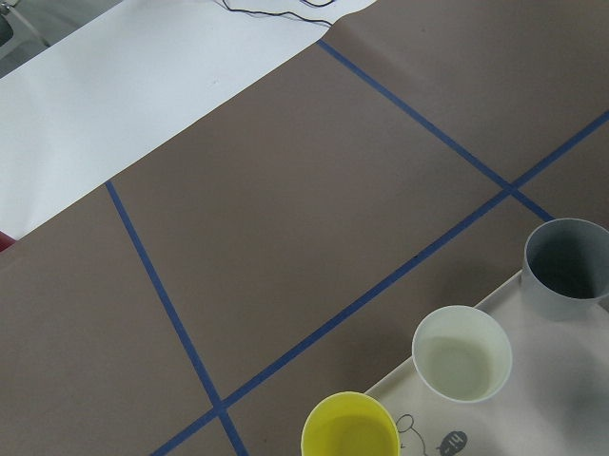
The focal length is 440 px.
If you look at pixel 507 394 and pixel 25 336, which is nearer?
pixel 507 394

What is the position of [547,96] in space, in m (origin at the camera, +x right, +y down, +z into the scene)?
(0.305, -0.169, 0.555)

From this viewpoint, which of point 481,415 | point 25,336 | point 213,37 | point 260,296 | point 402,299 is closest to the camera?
point 481,415

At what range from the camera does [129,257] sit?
1.943 feet

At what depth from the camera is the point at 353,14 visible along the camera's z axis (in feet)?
2.366

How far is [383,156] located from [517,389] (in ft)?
1.014

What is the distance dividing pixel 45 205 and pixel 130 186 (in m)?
0.292

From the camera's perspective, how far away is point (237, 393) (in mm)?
468

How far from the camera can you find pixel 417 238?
0.504 meters

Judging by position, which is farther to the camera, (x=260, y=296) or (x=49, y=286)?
(x=49, y=286)

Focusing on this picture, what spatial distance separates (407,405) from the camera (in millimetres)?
420

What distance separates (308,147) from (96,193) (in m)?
0.331

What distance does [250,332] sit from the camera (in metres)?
0.497

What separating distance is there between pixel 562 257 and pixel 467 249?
92 millimetres

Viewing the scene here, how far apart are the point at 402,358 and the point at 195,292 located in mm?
257

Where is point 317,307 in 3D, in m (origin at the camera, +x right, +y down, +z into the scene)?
(0.014, 0.086, 0.493)

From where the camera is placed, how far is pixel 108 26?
1.102m

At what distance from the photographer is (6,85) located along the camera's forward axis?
1.087 m

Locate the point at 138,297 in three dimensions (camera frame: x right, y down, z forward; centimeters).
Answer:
(-21.0, 8.5, 55.8)

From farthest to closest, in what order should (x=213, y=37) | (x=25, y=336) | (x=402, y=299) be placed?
(x=213, y=37), (x=25, y=336), (x=402, y=299)

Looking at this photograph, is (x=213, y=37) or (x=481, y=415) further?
(x=213, y=37)

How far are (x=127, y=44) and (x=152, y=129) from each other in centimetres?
31.9

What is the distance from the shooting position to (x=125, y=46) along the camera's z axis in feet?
3.409
